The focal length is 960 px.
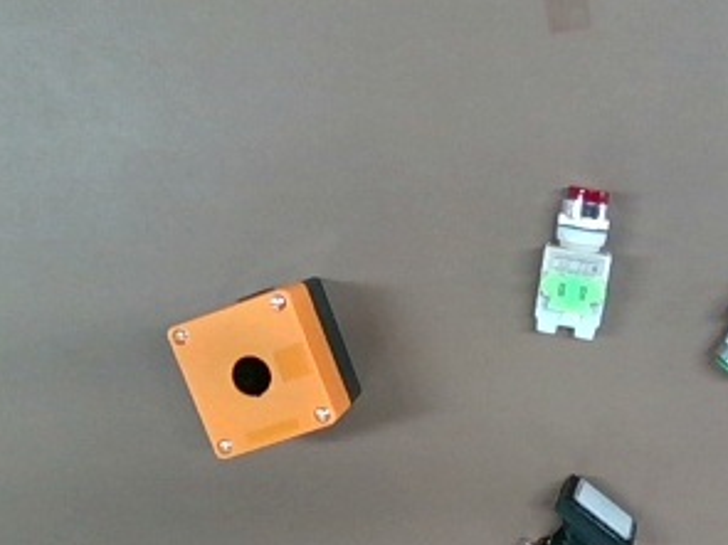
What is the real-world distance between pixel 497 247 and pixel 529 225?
2.2cm

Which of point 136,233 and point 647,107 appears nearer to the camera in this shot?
point 647,107

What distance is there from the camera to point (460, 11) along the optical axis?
1.754 ft

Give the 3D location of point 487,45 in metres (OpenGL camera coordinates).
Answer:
(0.069, 0.125, -0.533)

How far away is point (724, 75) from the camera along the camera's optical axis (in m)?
0.507

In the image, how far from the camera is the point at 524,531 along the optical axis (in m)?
0.561

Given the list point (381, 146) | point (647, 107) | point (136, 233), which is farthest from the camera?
point (136, 233)

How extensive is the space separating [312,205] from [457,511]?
0.201 metres

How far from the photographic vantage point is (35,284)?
0.609 meters

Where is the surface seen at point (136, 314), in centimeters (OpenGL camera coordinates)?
(-13.2, -2.6, -59.7)

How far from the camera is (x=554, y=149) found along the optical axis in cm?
53.2

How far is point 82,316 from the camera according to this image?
605 millimetres

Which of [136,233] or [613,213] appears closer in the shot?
[613,213]

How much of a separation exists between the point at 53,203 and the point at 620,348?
0.343 metres

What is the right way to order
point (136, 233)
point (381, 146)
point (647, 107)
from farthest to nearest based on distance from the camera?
1. point (136, 233)
2. point (381, 146)
3. point (647, 107)

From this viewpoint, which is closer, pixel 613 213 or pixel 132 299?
pixel 613 213

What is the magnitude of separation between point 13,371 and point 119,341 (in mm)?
71

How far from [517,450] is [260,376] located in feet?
0.509

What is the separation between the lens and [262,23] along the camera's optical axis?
56.0 cm

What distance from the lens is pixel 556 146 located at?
1.743 ft

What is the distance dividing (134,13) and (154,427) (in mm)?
242

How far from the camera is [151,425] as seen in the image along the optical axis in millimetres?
604

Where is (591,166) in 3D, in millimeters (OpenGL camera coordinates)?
(127, 60, -528)
